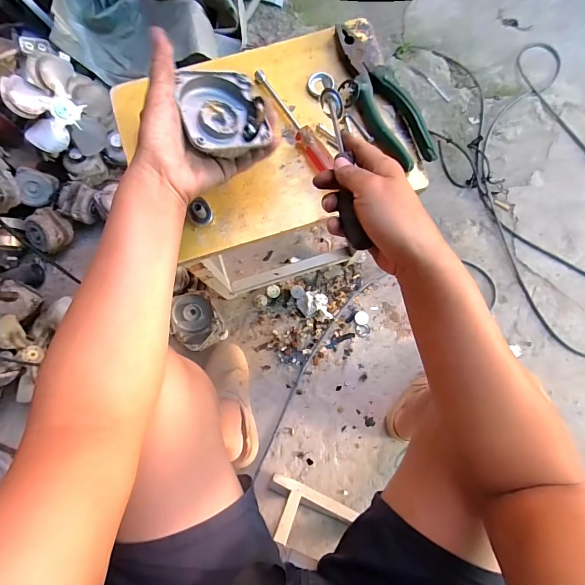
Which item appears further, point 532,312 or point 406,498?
point 532,312

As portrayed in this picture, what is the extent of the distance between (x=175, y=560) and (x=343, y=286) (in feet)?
2.04

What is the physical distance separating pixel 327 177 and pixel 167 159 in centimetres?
14.2

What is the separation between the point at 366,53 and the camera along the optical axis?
439 millimetres

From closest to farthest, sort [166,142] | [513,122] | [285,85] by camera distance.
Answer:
[166,142] < [285,85] < [513,122]

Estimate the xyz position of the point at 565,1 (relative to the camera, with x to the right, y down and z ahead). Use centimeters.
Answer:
(70.8, -75.4, 95.0)

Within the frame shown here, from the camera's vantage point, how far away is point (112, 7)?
810 mm

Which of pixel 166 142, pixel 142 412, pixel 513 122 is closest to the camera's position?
pixel 142 412

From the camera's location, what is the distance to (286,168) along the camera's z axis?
436 mm

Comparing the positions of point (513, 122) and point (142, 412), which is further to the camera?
point (513, 122)

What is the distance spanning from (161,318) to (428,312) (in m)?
0.22

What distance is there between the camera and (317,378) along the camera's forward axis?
2.678ft

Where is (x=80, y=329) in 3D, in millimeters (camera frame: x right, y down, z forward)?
(-158, 28, 273)

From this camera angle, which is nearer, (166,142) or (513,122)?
(166,142)

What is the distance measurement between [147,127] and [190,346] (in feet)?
1.61

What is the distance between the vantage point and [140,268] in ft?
0.97

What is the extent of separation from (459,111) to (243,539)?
98.3 centimetres

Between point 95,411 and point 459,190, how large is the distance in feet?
2.92

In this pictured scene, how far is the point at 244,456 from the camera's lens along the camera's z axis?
27.90 inches

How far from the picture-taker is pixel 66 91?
0.76 metres

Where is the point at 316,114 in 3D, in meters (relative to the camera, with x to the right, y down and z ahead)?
(0.029, -0.215, 0.442)

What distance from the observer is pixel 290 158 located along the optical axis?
43.8cm

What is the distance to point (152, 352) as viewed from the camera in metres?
0.30
